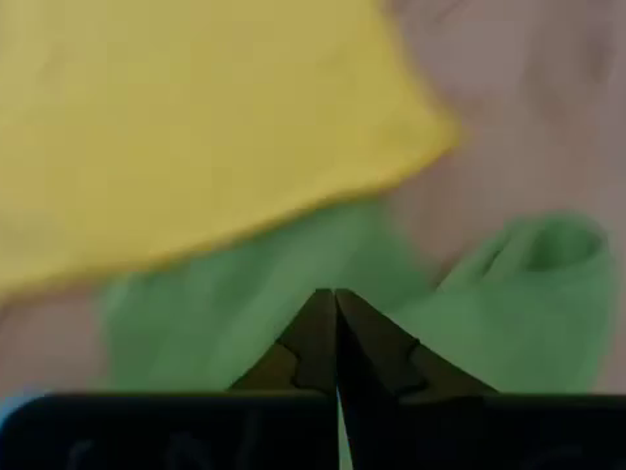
### Give me the depth of the green towel at (491, 300).
21.3 cm

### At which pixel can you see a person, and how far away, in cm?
I don't see the person anywhere in the frame.

